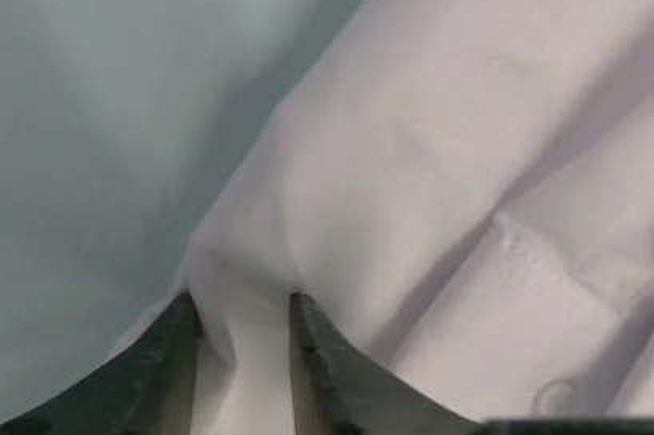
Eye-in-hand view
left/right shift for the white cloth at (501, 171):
Right: 6 centimetres.
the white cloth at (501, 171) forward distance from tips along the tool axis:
1 centimetre.
